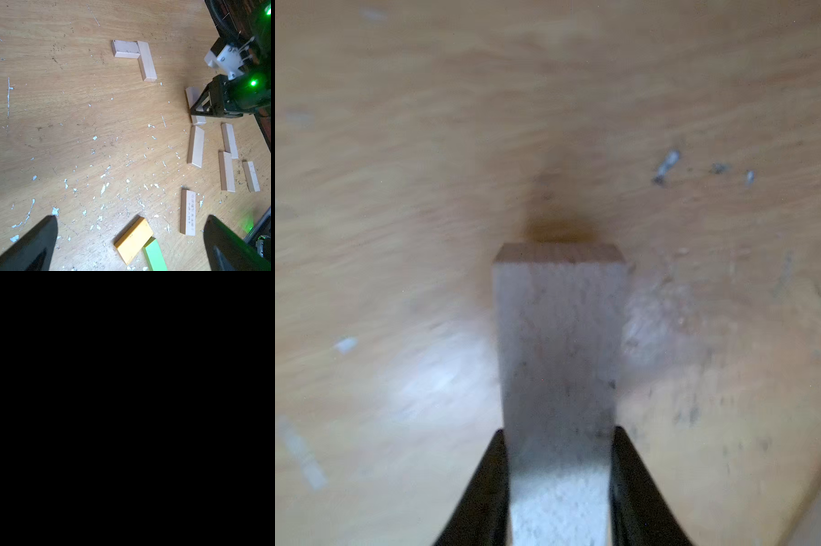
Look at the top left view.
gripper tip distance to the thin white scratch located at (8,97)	0.238 m
